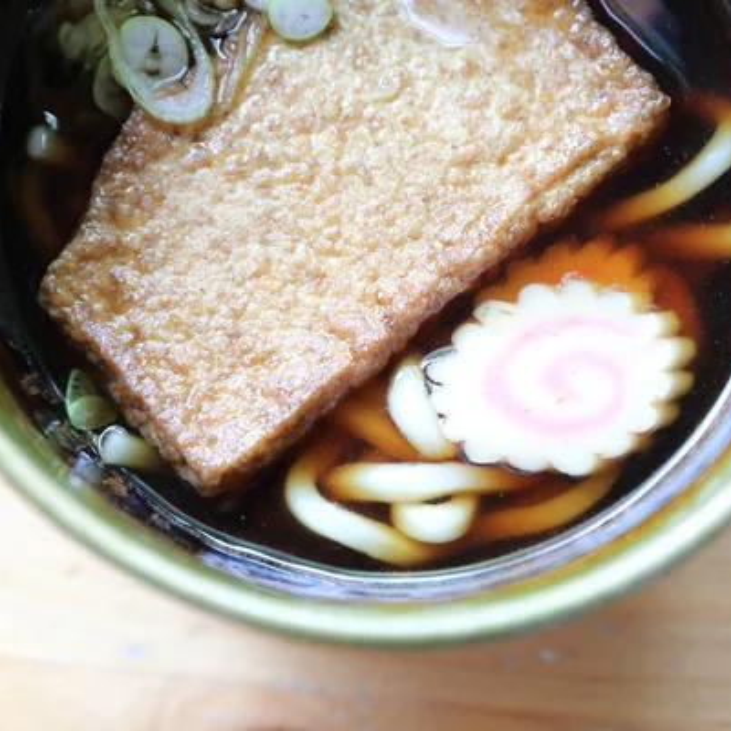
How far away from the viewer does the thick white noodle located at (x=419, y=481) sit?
roughly 10 in
